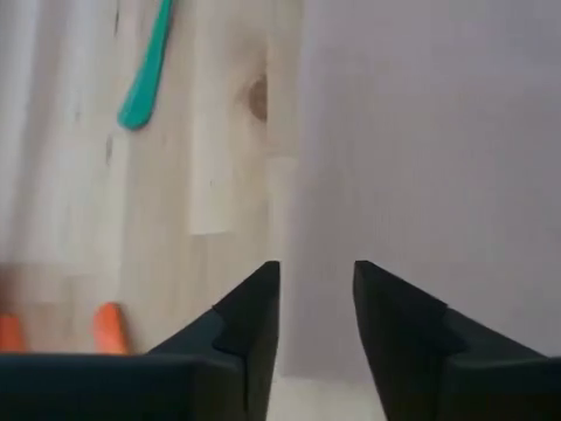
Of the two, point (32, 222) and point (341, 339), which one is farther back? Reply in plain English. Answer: It would be point (32, 222).
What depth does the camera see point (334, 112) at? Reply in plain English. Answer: Depth: 17.5 centimetres.
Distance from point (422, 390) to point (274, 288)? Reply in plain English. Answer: That's roughly 3.7 centimetres.
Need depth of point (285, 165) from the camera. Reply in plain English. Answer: About 18.7 centimetres from the camera.
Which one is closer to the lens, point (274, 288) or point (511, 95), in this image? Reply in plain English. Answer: Going with point (274, 288).
